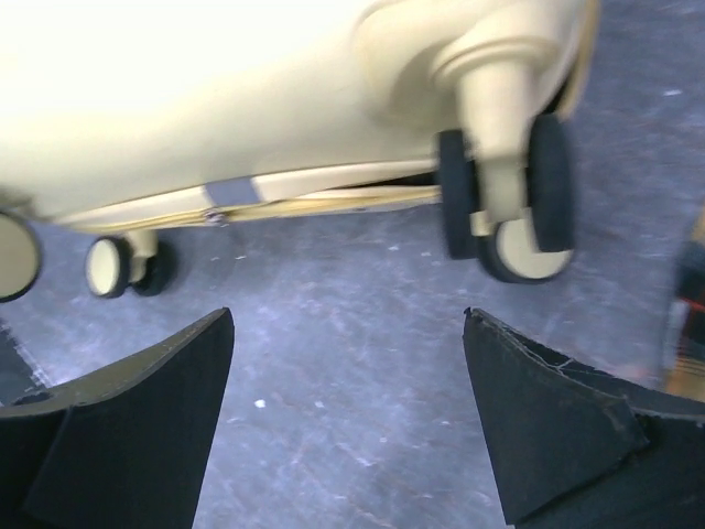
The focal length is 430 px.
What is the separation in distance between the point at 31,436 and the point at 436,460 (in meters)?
0.328

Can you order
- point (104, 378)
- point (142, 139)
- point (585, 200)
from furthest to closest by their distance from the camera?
point (585, 200) → point (142, 139) → point (104, 378)

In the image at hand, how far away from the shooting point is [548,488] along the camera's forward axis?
0.281 feet

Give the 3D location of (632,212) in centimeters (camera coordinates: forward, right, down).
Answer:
(30.6, 20.2, -3.9)

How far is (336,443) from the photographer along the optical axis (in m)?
0.358

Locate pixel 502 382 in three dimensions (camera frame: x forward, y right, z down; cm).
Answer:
(11.1, 3.9, 3.0)

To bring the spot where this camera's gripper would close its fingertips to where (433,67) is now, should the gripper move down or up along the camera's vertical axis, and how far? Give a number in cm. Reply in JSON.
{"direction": "up", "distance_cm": 8.7}

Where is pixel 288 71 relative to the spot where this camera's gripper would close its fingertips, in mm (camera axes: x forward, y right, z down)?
(9, -22, -89)

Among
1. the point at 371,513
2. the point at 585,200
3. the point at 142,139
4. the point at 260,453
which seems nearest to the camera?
the point at 142,139

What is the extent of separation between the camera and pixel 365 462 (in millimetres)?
350

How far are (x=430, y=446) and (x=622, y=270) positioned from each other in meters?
0.195

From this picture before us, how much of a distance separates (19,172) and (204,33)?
129mm

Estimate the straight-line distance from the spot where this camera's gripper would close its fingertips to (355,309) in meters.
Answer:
0.209

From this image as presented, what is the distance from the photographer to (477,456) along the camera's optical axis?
12.90 inches

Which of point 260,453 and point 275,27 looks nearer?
point 275,27

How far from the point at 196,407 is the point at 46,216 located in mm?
224

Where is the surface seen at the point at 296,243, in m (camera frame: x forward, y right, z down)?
(0.374, -0.048, -0.020)

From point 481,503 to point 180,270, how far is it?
32.5cm

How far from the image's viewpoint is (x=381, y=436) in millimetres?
348

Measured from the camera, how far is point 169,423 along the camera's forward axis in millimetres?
96

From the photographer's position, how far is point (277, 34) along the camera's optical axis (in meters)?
0.151

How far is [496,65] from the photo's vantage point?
0.146 meters

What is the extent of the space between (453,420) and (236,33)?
0.976 ft

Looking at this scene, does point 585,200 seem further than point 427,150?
Yes

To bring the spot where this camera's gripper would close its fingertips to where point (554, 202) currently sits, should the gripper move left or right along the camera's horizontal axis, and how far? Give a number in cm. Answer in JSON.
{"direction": "right", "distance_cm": 7.3}

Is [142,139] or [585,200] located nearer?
[142,139]

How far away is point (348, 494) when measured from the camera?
1.158ft
